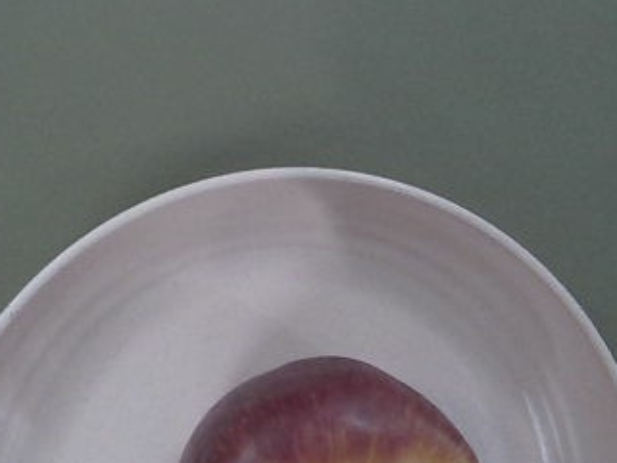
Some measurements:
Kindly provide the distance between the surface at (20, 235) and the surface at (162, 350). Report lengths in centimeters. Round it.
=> ~5 centimeters.
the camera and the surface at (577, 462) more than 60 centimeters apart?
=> No.
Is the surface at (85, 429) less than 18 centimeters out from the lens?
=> No.
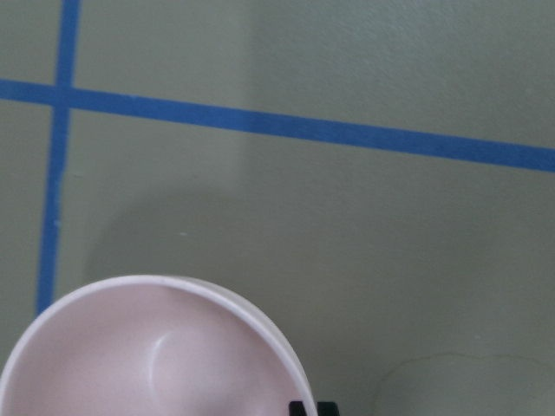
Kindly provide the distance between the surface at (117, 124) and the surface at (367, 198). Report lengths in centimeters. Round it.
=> ~14 centimeters.
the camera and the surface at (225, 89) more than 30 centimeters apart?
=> No.
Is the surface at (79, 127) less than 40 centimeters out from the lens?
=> Yes.
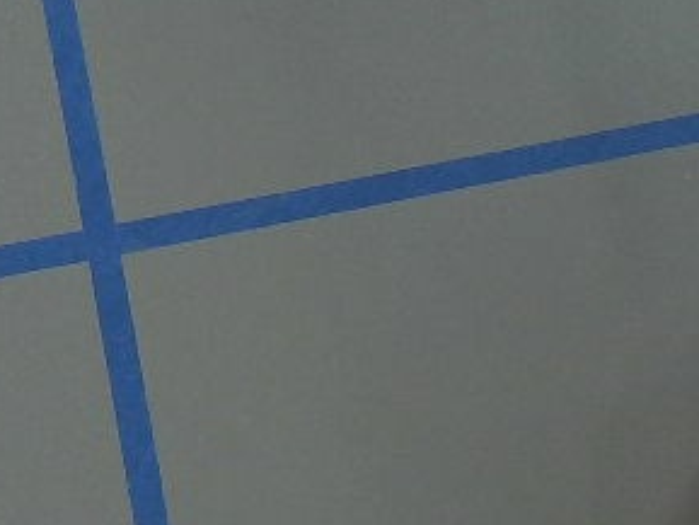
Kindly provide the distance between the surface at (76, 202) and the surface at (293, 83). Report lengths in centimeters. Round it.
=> ~8 centimeters.
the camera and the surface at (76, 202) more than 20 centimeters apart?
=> Yes.
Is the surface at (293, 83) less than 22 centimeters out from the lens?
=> No.
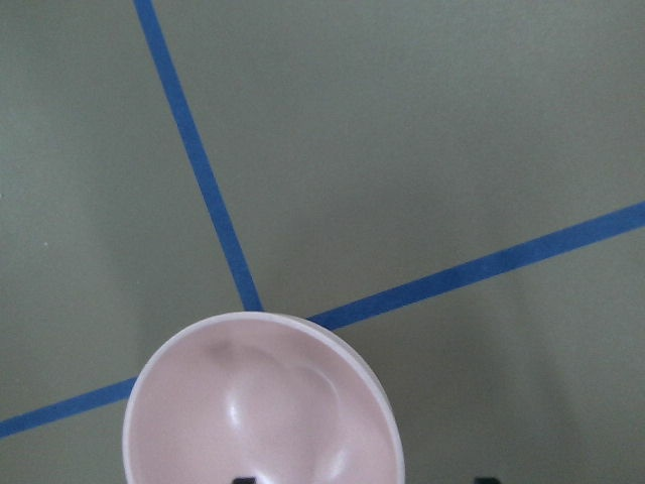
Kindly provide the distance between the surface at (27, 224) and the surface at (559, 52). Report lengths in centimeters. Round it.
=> ~32 centimeters.
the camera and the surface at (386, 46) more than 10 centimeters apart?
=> Yes.
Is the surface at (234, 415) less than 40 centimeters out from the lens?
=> Yes.
